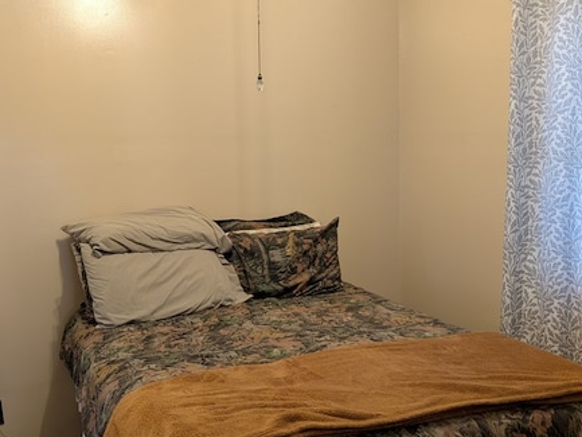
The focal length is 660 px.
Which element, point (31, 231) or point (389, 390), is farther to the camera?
point (31, 231)

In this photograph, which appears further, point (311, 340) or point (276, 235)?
point (276, 235)

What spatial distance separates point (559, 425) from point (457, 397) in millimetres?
278

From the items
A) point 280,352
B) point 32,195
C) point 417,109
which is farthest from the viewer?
point 417,109

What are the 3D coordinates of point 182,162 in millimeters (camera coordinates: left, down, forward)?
(522, -270, 3188)

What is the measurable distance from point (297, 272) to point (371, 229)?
0.85 m

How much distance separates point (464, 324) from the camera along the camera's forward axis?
330 cm

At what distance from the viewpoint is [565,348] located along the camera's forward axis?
100 inches

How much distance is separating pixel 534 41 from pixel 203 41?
4.94 feet

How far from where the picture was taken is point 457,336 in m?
2.18

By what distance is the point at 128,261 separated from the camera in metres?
2.68

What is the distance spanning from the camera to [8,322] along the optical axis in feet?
9.54

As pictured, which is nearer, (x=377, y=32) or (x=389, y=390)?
(x=389, y=390)

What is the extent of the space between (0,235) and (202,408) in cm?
170

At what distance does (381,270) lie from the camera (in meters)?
3.71

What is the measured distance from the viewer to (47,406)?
299 centimetres

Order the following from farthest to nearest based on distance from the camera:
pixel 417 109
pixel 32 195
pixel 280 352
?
pixel 417 109, pixel 32 195, pixel 280 352

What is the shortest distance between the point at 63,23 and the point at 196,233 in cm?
108

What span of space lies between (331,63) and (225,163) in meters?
0.80

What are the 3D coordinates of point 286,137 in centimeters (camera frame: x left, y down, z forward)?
(2, -42, 342)

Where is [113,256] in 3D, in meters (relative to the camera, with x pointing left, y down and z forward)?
(0.72, 0.15, 2.68)

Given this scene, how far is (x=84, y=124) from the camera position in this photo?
2.99m

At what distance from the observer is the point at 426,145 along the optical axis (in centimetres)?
350
